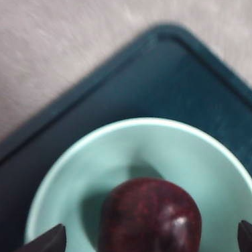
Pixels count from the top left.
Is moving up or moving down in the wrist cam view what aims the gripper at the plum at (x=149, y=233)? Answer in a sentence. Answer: It has to go down to point at the plum at (x=149, y=233).
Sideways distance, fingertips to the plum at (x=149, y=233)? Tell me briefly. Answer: Looks like 0.3 cm to the left.
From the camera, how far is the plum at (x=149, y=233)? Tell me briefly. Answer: Estimated at 14.9 cm.
